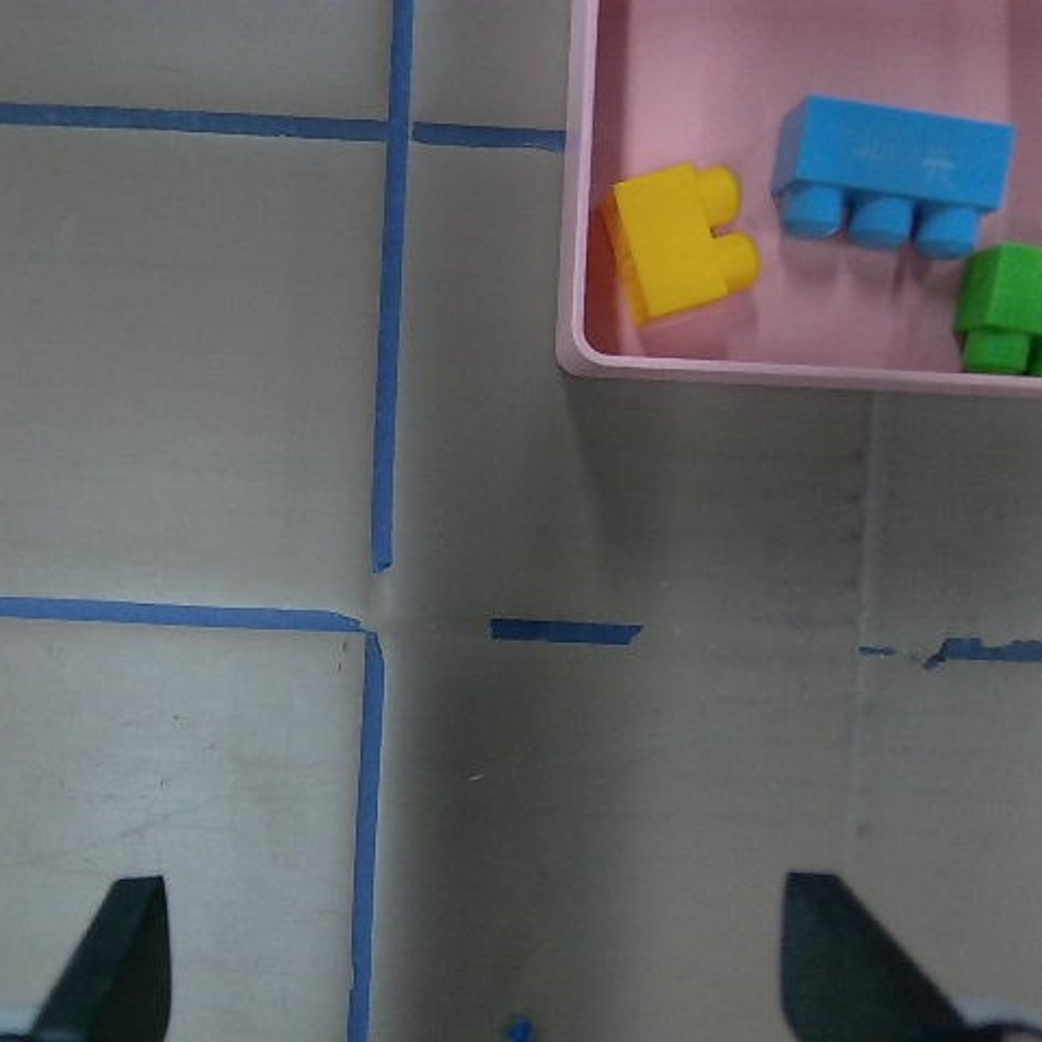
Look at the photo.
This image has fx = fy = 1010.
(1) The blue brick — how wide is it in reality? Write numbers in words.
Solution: Six centimetres.
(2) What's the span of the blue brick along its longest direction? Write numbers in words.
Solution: Ten centimetres.
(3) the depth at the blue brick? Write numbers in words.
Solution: Forty-five centimetres.
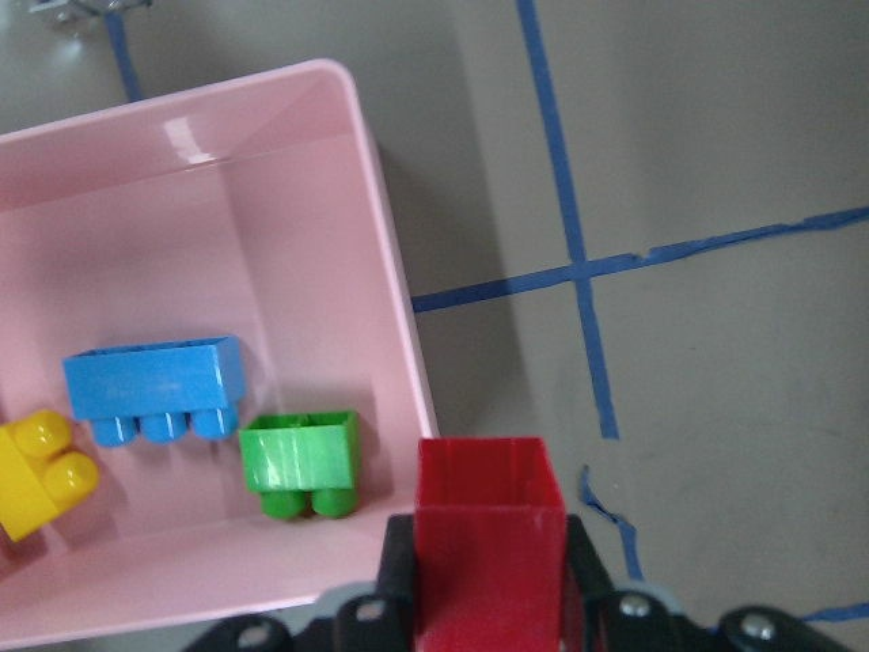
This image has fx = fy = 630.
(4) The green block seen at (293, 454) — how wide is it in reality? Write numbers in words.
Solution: Seven centimetres.
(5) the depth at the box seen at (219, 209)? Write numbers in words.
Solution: Thirty-eight centimetres.
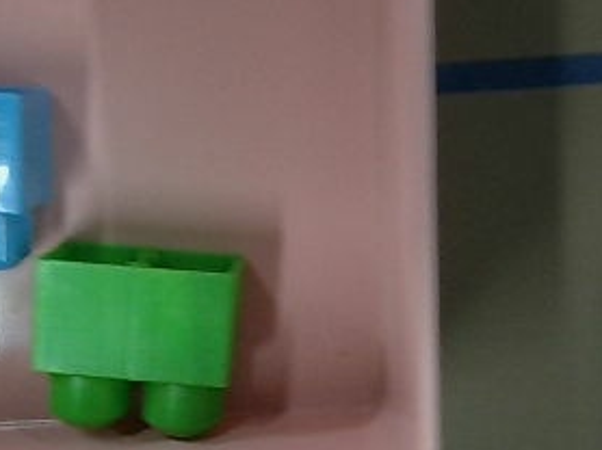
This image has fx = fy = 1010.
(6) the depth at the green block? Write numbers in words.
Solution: Thirty-two centimetres.
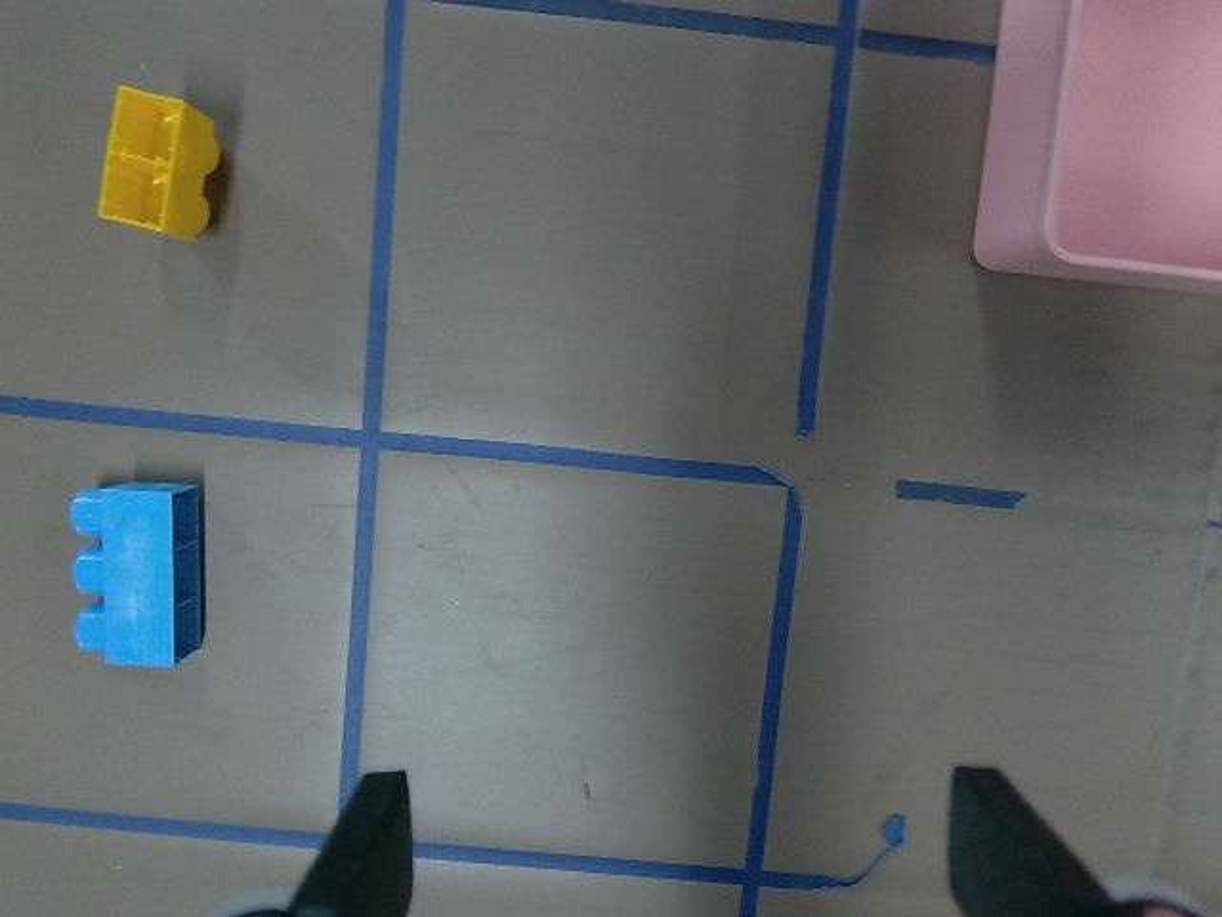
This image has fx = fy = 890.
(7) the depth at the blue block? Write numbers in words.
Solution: Forty-six centimetres.
